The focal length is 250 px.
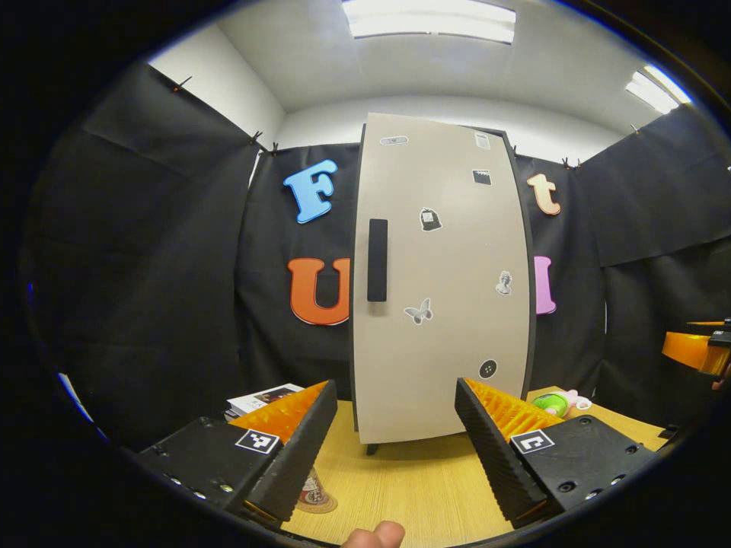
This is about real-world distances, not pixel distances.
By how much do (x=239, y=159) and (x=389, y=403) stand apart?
125.0 centimetres

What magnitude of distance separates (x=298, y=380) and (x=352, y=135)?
1531 mm

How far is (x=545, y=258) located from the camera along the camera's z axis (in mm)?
841

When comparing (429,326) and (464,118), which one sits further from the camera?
(464,118)

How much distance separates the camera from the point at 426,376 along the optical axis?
0.395 m

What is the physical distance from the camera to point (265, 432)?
0.266ft

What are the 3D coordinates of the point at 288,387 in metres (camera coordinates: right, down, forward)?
(-0.267, 0.416, 0.699)

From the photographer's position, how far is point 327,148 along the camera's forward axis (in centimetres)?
116.6

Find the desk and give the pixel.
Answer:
(413, 487)

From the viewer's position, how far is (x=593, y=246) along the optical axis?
2.447ft

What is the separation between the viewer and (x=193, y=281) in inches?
30.39

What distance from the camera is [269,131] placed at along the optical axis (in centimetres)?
137.3

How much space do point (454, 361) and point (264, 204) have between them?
1.064 m

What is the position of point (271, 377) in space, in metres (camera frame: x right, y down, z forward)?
(-0.420, 0.496, 0.907)

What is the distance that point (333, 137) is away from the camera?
1.313m

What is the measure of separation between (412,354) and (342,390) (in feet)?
1.987

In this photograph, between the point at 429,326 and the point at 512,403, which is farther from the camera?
the point at 429,326

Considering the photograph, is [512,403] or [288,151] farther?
[288,151]
